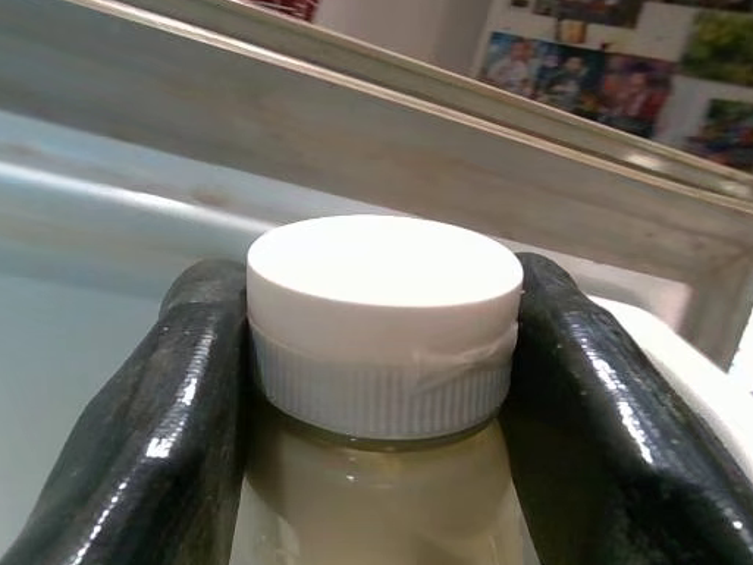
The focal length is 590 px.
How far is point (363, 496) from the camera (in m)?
0.072
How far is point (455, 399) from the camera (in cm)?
7.0
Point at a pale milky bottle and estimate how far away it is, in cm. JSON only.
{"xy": [379, 499], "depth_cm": 7.2}
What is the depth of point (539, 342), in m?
0.071
